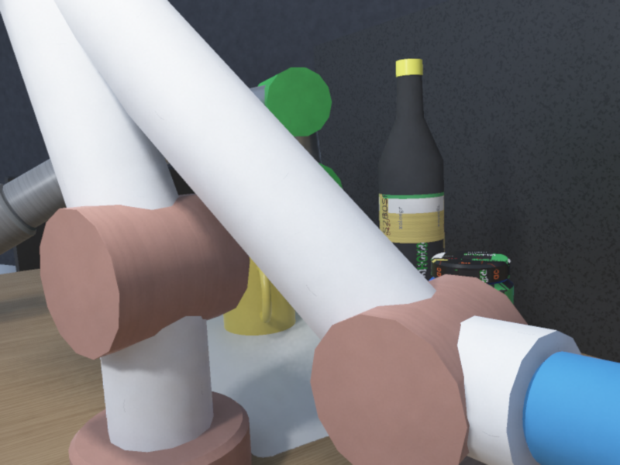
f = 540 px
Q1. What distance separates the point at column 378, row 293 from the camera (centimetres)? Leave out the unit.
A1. 27.0

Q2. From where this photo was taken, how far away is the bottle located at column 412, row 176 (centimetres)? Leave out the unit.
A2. 60.5

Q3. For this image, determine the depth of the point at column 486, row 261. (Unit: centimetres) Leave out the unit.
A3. 39.5

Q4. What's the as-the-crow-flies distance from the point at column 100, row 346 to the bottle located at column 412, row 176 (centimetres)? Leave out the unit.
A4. 40.6

